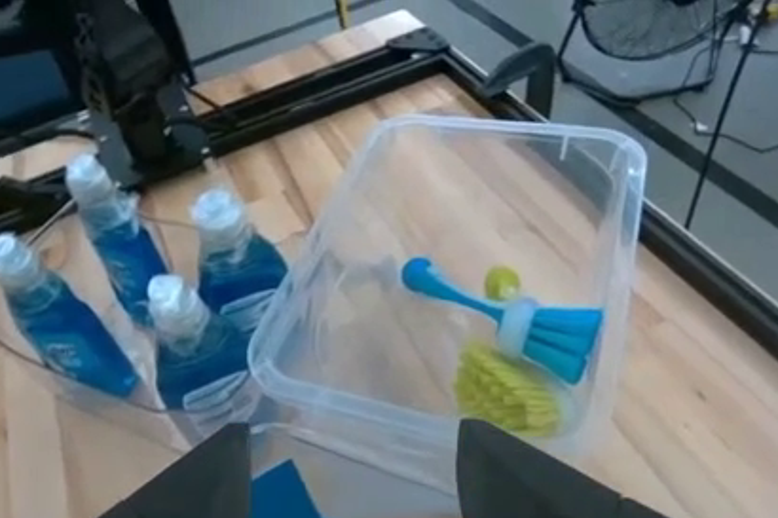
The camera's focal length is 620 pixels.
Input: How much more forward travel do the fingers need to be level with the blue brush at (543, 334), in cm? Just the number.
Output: 18.7
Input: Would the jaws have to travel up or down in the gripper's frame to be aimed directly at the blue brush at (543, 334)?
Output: down
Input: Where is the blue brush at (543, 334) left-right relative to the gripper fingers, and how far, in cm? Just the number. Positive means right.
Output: +10.8
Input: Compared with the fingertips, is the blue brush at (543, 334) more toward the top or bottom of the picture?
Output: top
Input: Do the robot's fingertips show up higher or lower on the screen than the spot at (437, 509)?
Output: higher
